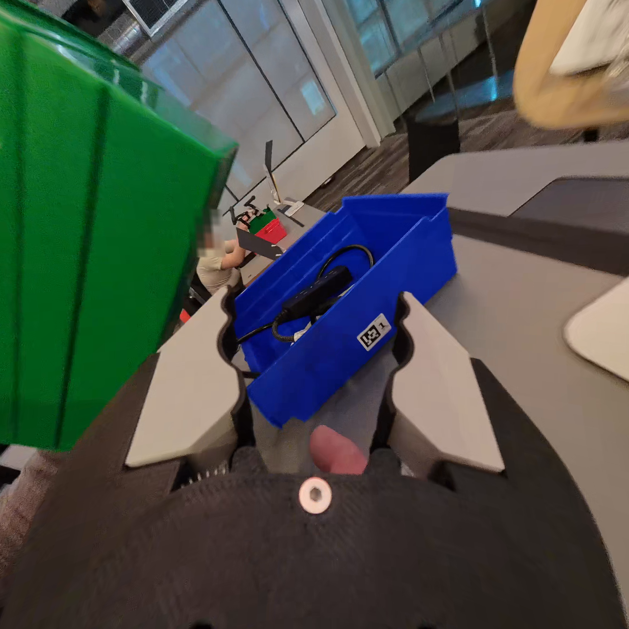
Judging from the image, how far is the surface at (469, 256) from the surface at (439, 429) in cm? A rough figure will do.
Answer: 33 centimeters.
Say whether the surface at (318, 233) is located less than 25 centimeters from the camera that shot this.
Answer: No.
Tell me the distance from the camera to the surface at (439, 429). Answer in cm. A rough figure will do.
Answer: 7 centimeters.
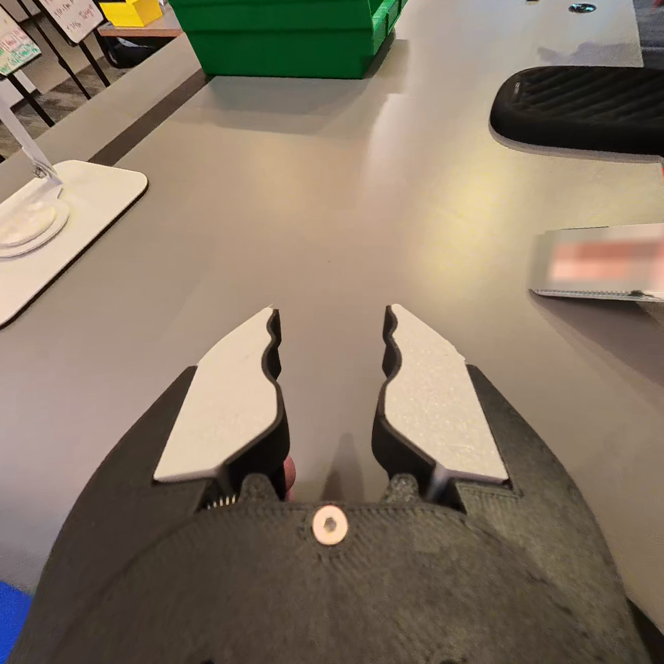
Judging from the image, how far is the surface at (114, 488) from the surface at (582, 568) in cm? A rough figure will do.
Answer: 9 centimeters.
Say whether the surface at (260, 215) is located less than 10 centimeters from the camera that shot this.
Answer: No.
Tell me the distance from the camera to the surface at (570, 221). Answer in cm. A rough figure will do.
Answer: 23 centimeters.
